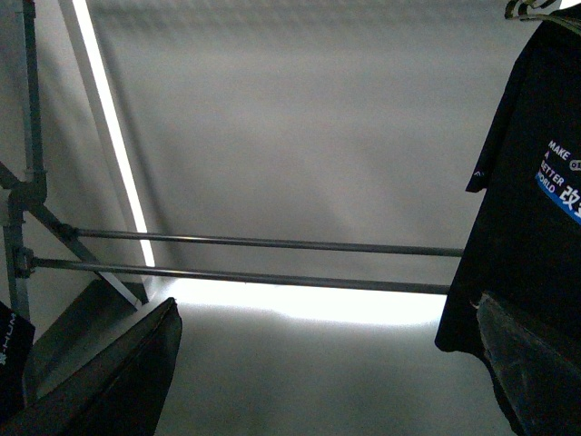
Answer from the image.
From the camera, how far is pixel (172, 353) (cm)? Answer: 9.4 cm or so.
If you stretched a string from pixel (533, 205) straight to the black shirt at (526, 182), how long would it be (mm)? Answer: I get 45 mm.
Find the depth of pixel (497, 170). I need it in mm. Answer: 686 mm.
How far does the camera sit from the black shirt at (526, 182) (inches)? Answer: Its depth is about 26.2 in.
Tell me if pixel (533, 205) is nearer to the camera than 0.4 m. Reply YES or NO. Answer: NO
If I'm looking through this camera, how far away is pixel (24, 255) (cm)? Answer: The depth is 104.2 cm.
